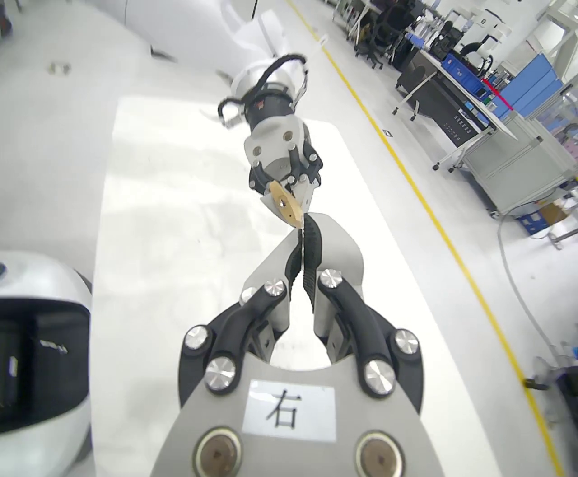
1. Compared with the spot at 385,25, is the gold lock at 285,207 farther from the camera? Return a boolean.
False
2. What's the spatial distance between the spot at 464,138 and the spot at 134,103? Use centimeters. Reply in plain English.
I'd say 321 centimeters.
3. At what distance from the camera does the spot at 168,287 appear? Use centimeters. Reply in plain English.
32 centimeters from the camera.
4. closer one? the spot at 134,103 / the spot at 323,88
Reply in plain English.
The spot at 134,103 is nearer the lens.
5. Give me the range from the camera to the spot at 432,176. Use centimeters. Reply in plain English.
It's roughly 252 centimeters from the lens.
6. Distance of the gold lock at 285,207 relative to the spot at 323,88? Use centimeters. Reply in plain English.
Around 309 centimeters, point to point.
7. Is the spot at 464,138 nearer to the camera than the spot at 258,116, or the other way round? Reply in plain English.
That would be the spot at 258,116.
